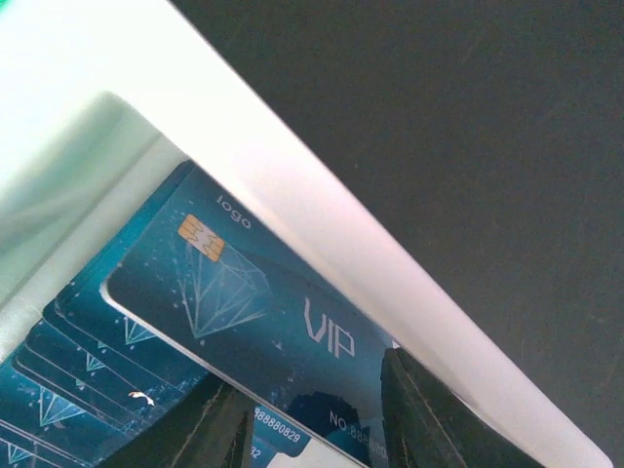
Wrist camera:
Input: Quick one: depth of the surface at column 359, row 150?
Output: The image puts the surface at column 359, row 150 at a depth of 133 millimeters.
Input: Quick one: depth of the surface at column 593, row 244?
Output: The image puts the surface at column 593, row 244 at a depth of 173 millimeters.
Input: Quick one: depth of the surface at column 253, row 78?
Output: The image puts the surface at column 253, row 78 at a depth of 118 millimeters.
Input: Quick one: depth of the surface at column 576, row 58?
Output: The image puts the surface at column 576, row 58 at a depth of 150 millimeters.
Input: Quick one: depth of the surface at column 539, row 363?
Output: The image puts the surface at column 539, row 363 at a depth of 180 millimeters.
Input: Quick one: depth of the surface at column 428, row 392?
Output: The image puts the surface at column 428, row 392 at a depth of 67 millimeters.
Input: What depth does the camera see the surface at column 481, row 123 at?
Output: The depth at the surface at column 481, row 123 is 145 millimeters.
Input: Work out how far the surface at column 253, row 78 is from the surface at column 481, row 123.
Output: The estimated distance from the surface at column 481, row 123 to the surface at column 253, row 78 is 87 millimeters.
